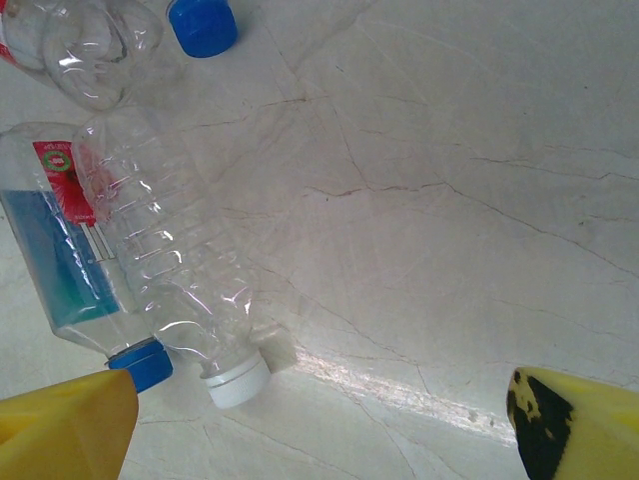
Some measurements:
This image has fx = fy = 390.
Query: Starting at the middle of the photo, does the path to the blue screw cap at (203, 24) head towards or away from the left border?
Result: Towards
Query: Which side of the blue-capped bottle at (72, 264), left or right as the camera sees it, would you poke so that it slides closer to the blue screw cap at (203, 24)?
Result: Left
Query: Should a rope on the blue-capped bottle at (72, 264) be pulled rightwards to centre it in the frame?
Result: Yes
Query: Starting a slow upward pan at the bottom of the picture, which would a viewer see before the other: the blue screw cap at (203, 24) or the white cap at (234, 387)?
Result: The white cap
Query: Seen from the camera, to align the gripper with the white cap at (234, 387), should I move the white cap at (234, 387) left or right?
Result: Right
